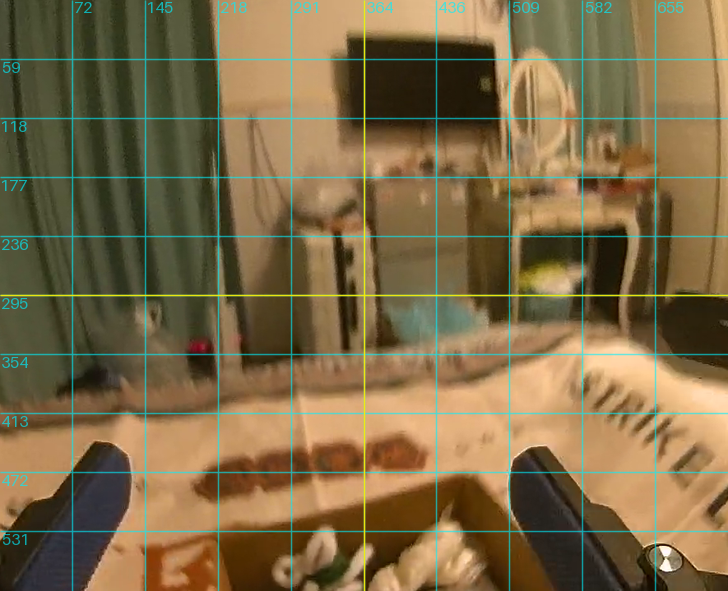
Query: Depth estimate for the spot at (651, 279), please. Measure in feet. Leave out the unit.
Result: 7.5
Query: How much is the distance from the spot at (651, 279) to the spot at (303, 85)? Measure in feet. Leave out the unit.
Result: 6.3
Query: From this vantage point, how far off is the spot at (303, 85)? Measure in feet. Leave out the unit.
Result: 6.7
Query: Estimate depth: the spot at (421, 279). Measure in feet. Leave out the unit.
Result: 6.7
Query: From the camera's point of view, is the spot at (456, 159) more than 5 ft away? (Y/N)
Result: Y
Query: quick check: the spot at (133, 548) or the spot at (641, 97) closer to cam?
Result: spot at (133, 548)
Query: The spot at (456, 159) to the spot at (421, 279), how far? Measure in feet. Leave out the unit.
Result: 2.2
